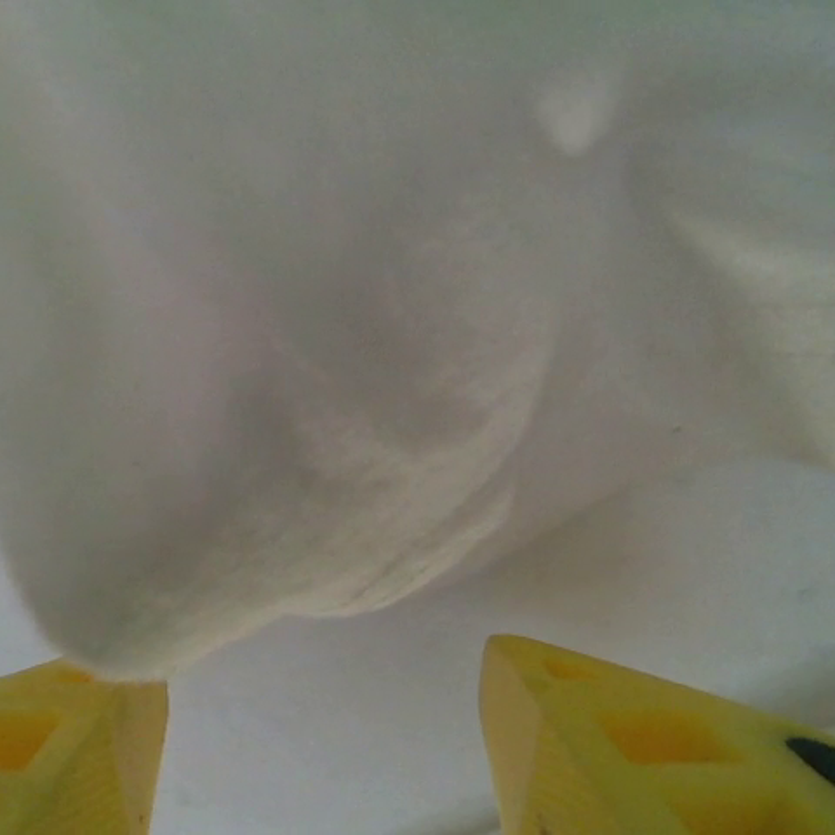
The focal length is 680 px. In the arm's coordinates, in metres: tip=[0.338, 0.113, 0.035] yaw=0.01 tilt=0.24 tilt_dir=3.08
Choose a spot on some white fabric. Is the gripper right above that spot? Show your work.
White fabric: at (547, 296)
Spot straight below the gripper: (345, 595)
Error right in the picture ≈ 0.024 m
Error up in the picture ≈ 0.050 m
Picture right, in the arm's axes = (cos(yaw), sin(yaw)) = (cos(0.01), sin(0.01)) = (1.000, 0.010)
Picture up, in the arm's axes = (-sin(yaw), cos(yaw)) = (-0.010, 1.000)
Move = error right × picture right + error up × picture up = 0.024 × (1.000, 0.010) + 0.050 × (-0.010, 1.000) = (0.024, 0.050) m
Target = tip + move = (0.338, 0.113) + (0.024, 0.050) = (0.362, 0.163) m
Distance to move = √(0.024² + 0.050²) = 0.055 m
Lined up (within 0.02 m)? 0.055 ≥ 0.02, so no
